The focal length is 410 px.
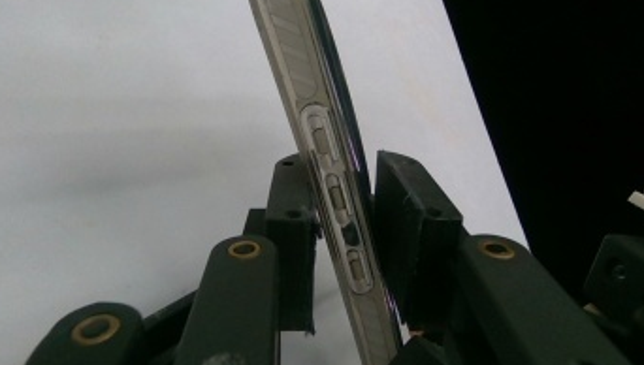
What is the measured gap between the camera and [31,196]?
14.3 centimetres

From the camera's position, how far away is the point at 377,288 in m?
0.10

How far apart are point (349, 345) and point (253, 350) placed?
0.20 m

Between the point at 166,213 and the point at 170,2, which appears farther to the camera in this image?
the point at 170,2

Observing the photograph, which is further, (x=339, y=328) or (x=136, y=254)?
(x=339, y=328)

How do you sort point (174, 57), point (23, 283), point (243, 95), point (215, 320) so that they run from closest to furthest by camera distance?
point (215, 320), point (23, 283), point (174, 57), point (243, 95)

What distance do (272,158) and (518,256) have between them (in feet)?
0.56

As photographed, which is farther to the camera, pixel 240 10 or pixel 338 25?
pixel 338 25

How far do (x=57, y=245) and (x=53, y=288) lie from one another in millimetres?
15

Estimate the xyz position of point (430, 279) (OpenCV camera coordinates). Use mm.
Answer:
(21, 19, 80)

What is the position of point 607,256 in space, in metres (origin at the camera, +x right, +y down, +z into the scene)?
(0.117, 0.030, 0.172)

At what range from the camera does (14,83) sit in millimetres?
148

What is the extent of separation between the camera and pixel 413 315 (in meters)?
0.08

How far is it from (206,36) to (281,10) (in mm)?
149

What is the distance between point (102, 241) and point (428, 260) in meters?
0.13

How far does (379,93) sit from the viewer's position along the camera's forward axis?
1.066ft

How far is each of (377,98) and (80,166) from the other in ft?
0.73

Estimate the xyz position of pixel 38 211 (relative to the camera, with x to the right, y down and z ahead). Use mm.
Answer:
(-103, 11, 143)

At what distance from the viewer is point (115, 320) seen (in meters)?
0.06

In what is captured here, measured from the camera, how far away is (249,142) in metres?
0.22

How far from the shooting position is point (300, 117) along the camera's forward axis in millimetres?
92

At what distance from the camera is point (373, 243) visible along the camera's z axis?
0.09 metres

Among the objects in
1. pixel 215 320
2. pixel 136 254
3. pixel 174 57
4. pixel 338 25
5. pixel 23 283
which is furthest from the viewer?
pixel 338 25
